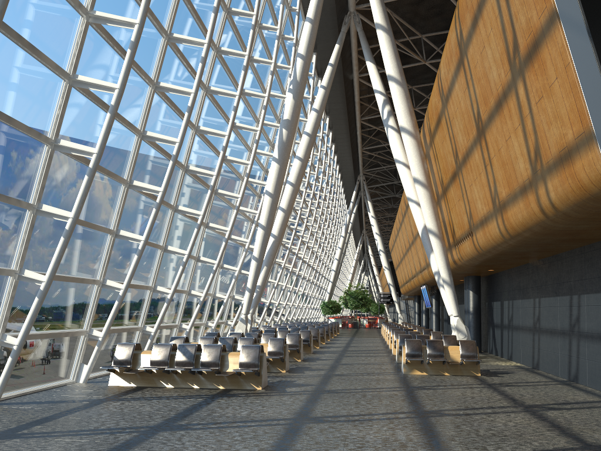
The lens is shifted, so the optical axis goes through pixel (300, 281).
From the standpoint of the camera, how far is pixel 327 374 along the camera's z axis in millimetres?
12987

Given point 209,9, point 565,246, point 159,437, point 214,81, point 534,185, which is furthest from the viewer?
point 214,81

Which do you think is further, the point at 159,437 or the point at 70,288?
the point at 70,288

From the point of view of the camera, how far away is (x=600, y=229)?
904 centimetres

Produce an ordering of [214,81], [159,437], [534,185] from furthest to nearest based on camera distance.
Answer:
[214,81], [534,185], [159,437]

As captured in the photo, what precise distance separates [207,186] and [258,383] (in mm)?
7649

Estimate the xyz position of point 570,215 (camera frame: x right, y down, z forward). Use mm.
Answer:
(4209, -1028, 8075)

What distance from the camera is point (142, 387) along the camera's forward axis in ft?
34.4

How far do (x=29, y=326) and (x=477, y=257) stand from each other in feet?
37.2

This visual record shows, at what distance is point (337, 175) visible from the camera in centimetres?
4345

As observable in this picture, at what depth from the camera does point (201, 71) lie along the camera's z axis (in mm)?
11154

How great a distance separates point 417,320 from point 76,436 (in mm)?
39952

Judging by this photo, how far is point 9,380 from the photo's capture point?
914 centimetres

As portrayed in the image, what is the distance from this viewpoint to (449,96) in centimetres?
1253

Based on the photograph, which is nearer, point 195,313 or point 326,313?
point 195,313

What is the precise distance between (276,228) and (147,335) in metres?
7.38

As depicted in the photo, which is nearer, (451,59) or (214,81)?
(451,59)

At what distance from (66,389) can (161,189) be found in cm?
450

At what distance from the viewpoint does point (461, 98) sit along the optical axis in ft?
38.0

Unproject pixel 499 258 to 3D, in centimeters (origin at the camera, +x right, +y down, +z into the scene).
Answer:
(540, -63, 1406)

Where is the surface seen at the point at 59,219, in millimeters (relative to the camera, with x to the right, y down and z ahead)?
(-3960, -1025, 8505)

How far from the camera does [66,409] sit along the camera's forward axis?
26.7 ft

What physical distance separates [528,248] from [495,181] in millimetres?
2139
